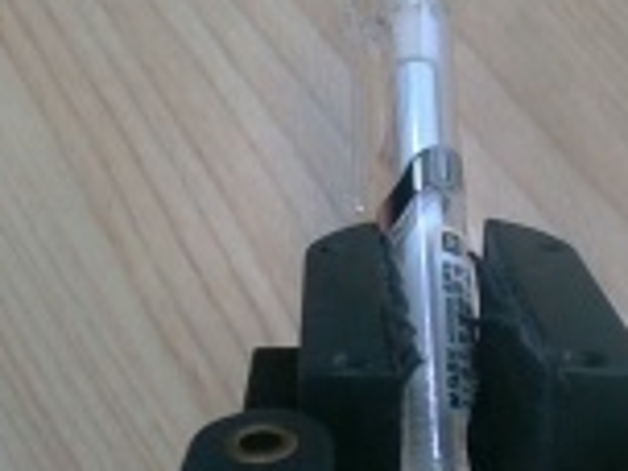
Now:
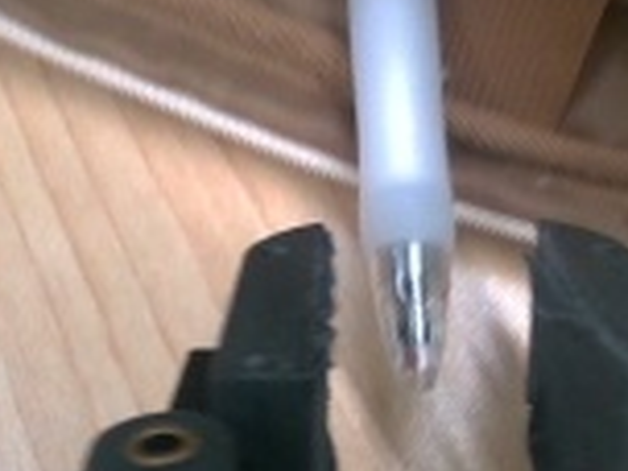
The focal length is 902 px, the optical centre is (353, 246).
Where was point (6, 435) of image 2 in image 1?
out of view
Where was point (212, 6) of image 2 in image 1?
out of view
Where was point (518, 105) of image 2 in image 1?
out of view
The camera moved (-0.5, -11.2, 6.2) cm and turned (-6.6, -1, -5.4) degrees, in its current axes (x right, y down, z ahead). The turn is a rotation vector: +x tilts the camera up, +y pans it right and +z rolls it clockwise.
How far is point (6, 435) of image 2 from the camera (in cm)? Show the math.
Same point in image 1: out of view, so can't triangulate
Depth ≈ 12.2 cm
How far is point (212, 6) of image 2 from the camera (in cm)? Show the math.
Same point in image 1: out of view, so can't triangulate
Depth ≈ 13.1 cm
